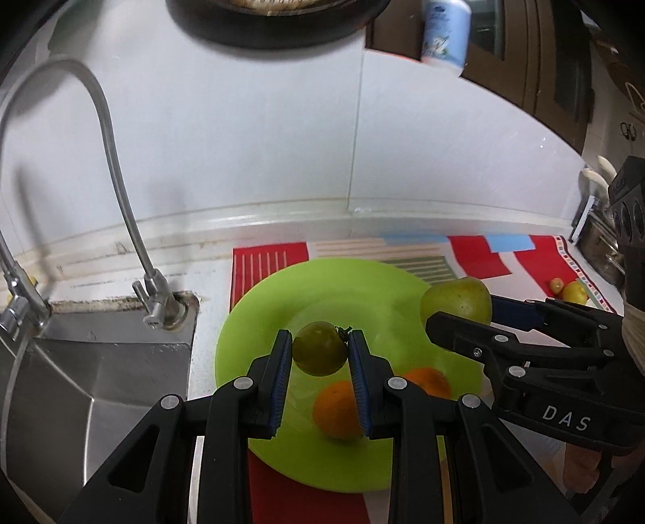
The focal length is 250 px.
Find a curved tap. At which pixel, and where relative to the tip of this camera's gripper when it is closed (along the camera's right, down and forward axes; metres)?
(117, 177), offset (-0.154, -0.108, 0.001)

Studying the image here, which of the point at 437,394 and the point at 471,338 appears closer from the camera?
the point at 471,338

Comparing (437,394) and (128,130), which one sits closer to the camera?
(437,394)

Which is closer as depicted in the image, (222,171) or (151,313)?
(151,313)

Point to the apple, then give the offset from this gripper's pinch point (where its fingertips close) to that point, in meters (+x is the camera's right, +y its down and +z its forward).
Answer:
[458,298], offset (0.085, -0.020, 0.004)

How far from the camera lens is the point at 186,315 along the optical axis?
0.791 ft

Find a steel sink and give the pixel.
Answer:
(89,383)

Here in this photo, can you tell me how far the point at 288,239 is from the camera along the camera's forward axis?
0.984ft

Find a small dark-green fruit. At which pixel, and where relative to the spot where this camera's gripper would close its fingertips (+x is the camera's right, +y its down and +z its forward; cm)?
[321,352], offset (0.1, 0.2, -1.6)

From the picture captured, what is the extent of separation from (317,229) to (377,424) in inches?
10.14

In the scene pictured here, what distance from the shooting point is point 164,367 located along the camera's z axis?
198 mm

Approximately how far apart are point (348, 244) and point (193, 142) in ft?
0.722

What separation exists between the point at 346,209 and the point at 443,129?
172 millimetres

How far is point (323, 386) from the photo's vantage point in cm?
17.6

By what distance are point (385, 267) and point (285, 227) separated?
0.415 feet

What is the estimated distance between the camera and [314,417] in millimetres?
136

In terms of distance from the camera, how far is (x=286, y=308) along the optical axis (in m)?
0.226

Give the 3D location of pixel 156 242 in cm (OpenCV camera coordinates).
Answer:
(-20.8, -4.0, 26.4)

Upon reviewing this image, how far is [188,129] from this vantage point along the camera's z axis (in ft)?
0.661

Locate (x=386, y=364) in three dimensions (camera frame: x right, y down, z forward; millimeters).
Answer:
(27, 37, 93)

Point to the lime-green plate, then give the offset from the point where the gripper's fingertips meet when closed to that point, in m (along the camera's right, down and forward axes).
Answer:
(347, 286), offset (0.028, -0.022, 0.118)

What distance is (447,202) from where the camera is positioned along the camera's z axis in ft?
1.074
